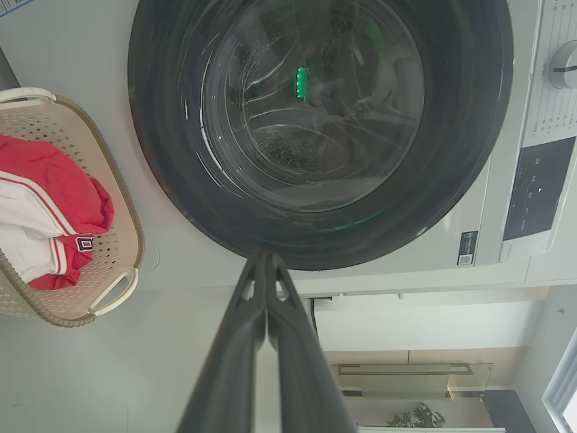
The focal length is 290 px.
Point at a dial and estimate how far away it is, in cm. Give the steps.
Pixel: (574, 64)
Endpoints: (575, 39), (575, 89)
Size in pixels = 89 − 39 = 50 px
Real size ≈ 6.1 cm
Depth = focal length × real size ÷ size in pixels = 290 × 6.1 ÷ 50 = 35.4 cm
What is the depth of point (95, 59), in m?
0.422
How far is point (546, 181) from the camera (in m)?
0.437
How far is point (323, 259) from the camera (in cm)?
48.9
